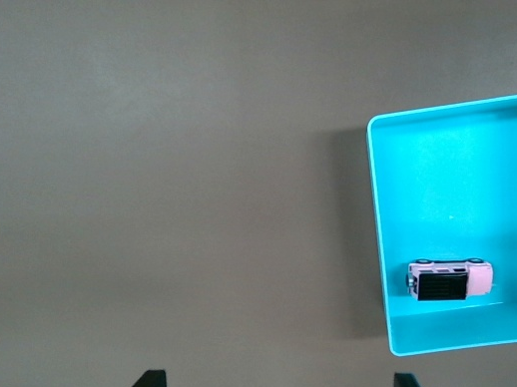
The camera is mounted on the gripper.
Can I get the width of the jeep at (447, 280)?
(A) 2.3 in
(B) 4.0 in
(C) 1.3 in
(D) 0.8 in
A
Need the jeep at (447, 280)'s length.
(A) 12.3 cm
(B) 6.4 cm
A
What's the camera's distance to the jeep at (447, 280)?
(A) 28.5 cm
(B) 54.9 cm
B
